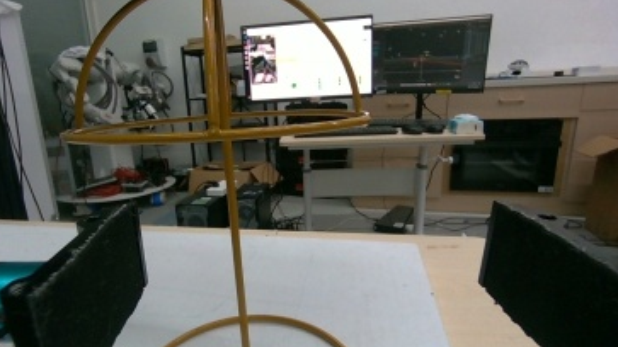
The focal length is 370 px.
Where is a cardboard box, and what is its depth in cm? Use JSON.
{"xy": [610, 206], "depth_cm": 185.4}
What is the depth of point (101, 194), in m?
2.864
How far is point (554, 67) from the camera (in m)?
2.547
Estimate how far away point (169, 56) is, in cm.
343.7
